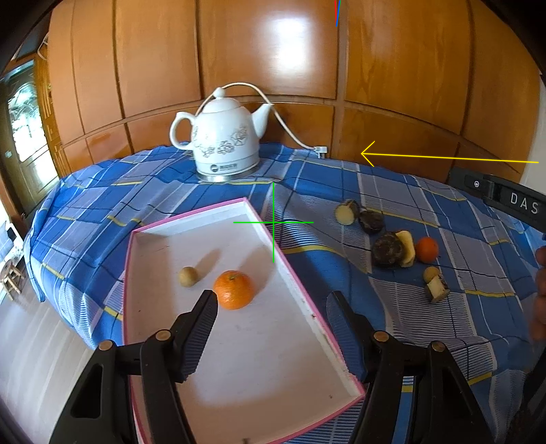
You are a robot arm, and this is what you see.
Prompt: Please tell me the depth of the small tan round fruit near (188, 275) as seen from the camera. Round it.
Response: 22 cm

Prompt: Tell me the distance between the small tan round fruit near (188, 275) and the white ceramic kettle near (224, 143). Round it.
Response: 27 cm

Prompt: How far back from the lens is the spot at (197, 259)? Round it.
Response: 27 cm

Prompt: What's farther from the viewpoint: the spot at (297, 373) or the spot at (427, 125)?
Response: the spot at (427, 125)

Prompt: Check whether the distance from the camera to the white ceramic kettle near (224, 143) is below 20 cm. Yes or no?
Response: no

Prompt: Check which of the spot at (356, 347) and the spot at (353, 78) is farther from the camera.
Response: the spot at (353, 78)

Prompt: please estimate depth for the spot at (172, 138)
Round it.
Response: 40 cm

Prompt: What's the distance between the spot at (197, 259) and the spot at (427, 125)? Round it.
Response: 63 cm

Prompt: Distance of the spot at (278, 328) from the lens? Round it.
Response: 20 cm

